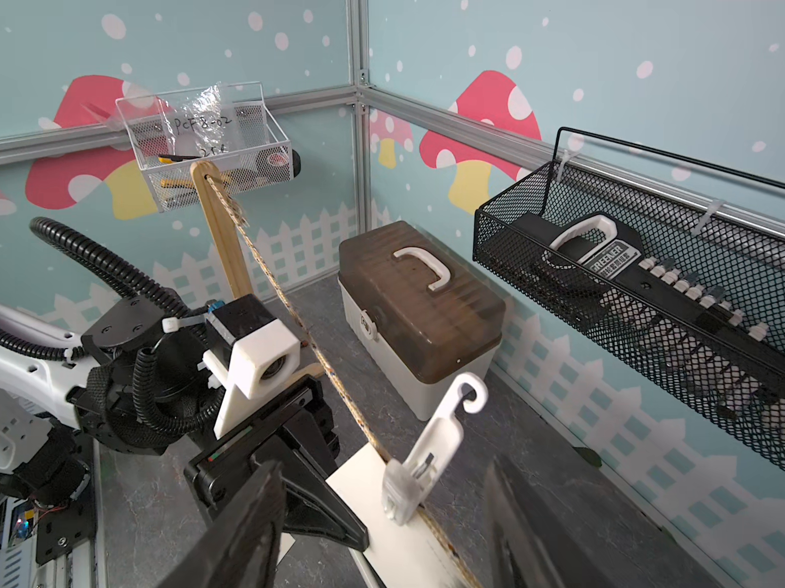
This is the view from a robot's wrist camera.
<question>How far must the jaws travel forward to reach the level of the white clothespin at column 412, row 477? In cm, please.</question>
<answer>4.9 cm</answer>
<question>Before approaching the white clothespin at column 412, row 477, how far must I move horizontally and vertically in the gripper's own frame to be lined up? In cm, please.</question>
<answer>right by 1.5 cm and down by 6.2 cm</answer>
